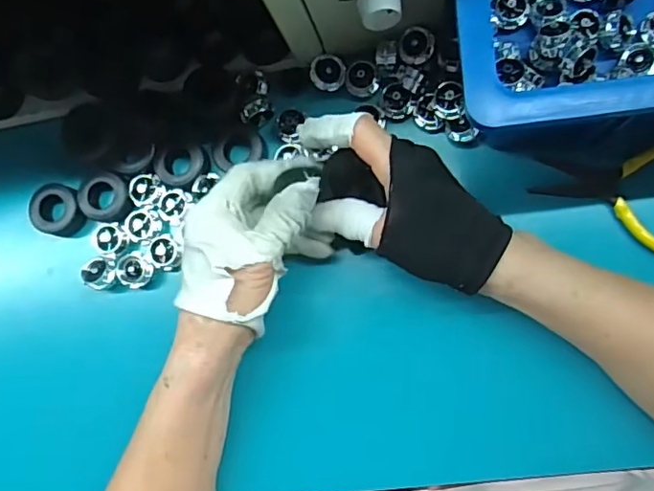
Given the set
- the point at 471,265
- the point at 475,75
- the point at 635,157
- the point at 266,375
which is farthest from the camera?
the point at 266,375

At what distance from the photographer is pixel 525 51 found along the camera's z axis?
368 millimetres

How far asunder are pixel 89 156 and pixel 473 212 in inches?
10.70

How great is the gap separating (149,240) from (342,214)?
15.1 cm

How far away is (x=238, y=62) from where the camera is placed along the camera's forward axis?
1.332 ft

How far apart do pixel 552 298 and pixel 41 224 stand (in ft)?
1.180

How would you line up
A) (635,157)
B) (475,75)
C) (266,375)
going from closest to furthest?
(475,75) → (635,157) → (266,375)

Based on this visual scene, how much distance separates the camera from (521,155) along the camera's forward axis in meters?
0.369

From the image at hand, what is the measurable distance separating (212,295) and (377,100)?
182 millimetres

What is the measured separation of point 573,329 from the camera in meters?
0.309

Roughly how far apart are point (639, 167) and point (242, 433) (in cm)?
34.5

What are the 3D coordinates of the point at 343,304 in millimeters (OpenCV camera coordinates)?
(13, 44, 400)

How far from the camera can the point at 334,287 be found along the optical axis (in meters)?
0.398

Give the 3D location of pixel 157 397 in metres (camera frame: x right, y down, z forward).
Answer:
(-0.101, 0.092, 0.336)

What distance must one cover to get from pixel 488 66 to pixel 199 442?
27.7cm

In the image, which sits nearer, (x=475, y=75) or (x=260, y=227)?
(x=475, y=75)

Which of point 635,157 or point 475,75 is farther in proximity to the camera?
point 635,157

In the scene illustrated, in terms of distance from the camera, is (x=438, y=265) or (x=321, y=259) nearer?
(x=438, y=265)

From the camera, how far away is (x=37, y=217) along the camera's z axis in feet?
1.392

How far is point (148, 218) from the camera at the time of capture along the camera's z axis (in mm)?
413

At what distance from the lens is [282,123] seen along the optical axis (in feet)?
1.316

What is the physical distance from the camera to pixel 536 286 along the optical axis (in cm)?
30.6

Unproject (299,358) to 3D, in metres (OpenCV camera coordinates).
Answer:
(-0.020, 0.087, 0.417)
